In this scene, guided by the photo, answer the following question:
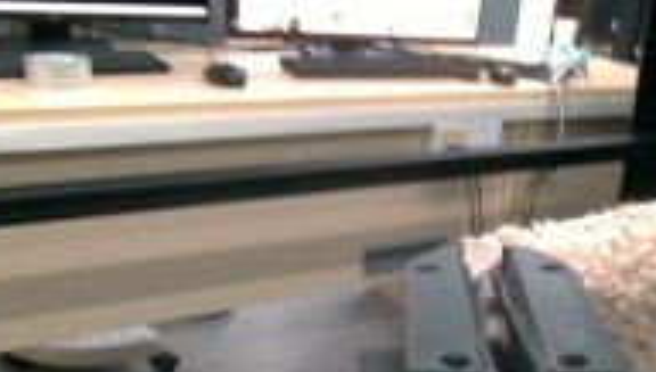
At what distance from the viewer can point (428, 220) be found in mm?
1603

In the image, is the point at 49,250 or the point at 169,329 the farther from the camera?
the point at 169,329

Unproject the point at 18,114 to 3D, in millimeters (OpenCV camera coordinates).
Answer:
(-452, -101, 1167)

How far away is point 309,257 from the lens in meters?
1.501

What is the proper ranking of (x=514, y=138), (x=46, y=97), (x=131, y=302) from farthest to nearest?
(x=514, y=138) → (x=131, y=302) → (x=46, y=97)

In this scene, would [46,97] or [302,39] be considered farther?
[302,39]

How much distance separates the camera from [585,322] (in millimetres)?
83

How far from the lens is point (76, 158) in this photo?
1200 mm

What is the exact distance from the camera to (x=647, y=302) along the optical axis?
140mm

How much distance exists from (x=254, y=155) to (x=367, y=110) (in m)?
0.228

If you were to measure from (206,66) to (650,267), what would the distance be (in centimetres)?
137.7

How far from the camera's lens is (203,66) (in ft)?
5.006

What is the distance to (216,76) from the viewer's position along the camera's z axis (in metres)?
1.420

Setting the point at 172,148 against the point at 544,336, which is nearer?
the point at 544,336

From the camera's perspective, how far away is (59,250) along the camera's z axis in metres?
1.285

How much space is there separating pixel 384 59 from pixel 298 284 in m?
0.541

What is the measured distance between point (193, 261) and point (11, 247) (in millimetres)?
300

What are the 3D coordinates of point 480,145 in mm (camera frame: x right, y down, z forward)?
(320, -84, 1546)

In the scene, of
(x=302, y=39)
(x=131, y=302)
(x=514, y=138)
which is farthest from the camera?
(x=302, y=39)

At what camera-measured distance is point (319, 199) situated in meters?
1.472

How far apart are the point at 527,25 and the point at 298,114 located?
2.334m

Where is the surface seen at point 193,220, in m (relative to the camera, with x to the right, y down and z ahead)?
(-0.239, 0.065, 1.372)

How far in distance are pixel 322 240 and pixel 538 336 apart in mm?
1423
